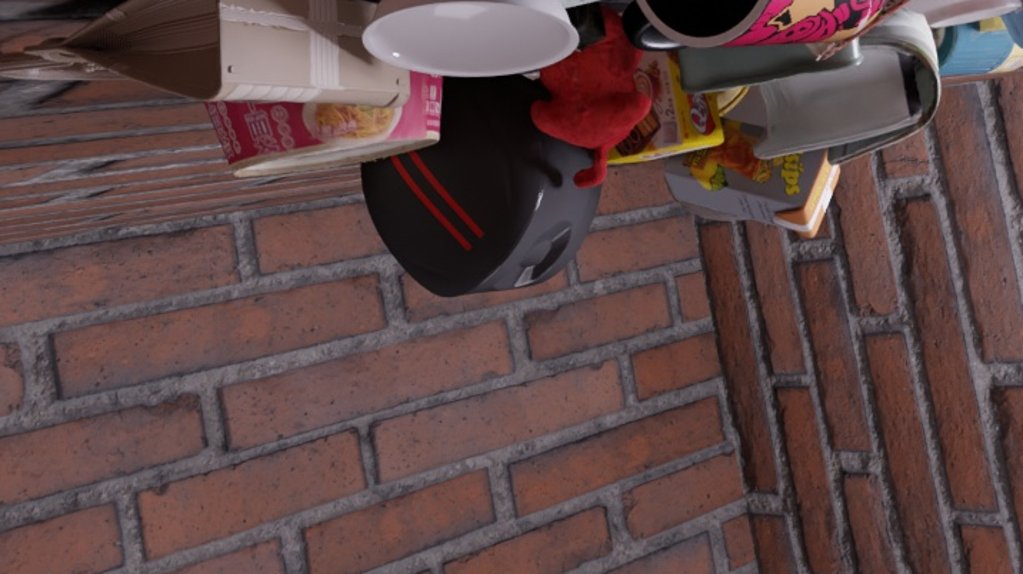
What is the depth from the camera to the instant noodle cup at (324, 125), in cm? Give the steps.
Edges: (219, 142), (441, 110)
Real size across the view ≈ 15.0 cm
Size in pixels = √((441 - 219)² + (142 - 110)²) = 224 px
Focal length ≈ 1310 px
Depth = focal length × real size / size in pixels = 1310 × 15.0 / 224 = 87.7 cm
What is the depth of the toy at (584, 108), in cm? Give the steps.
Edges: (609, 6), (579, 187)
Real size across the view ≈ 13.1 cm
Size in pixels = √((609 - 579)² + (187 - 6)²) = 183 px
Depth = focal length × real size / size in pixels = 1310 × 13.1 / 183 = 93.8 cm
